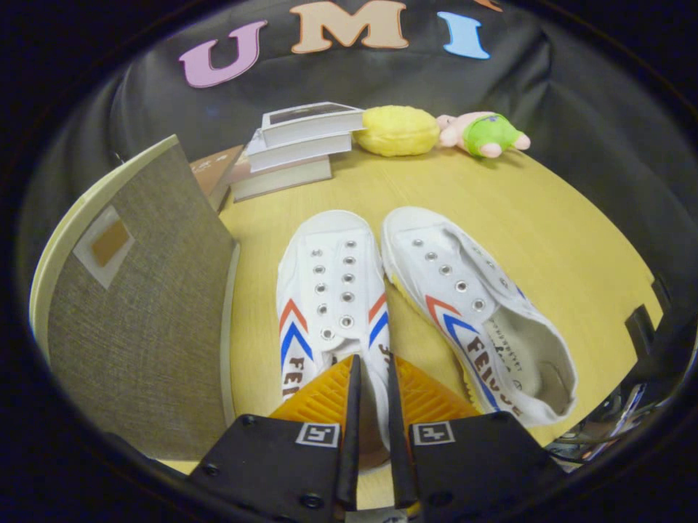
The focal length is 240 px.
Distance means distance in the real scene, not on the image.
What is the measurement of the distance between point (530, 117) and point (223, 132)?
3.614ft

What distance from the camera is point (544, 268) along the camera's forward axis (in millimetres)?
203

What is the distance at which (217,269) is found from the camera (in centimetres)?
20.7

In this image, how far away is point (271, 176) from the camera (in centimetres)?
33.7

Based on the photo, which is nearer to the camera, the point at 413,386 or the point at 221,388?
the point at 413,386

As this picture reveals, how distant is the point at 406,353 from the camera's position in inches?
6.70

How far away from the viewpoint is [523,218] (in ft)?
0.835

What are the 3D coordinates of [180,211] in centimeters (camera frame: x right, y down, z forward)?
(-13.6, -4.6, 15.2)

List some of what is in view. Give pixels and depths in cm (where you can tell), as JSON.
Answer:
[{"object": "wooden table", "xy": [560, 239], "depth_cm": 22.2}, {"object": "yellow plush toy", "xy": [398, 131], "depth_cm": 33.5}, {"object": "storage box", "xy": [139, 319]}]

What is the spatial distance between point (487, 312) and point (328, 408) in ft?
0.374

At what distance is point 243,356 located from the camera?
0.183 metres

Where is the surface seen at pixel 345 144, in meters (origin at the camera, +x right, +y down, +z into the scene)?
(-0.011, -0.210, 0.331)

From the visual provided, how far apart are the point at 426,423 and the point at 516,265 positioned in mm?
228

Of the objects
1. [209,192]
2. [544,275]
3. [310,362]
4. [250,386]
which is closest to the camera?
[310,362]

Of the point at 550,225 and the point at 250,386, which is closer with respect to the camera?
the point at 250,386

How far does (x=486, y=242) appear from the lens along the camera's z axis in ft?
0.785

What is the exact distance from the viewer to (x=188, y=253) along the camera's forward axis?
0.161 meters

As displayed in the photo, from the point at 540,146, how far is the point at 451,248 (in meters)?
0.950
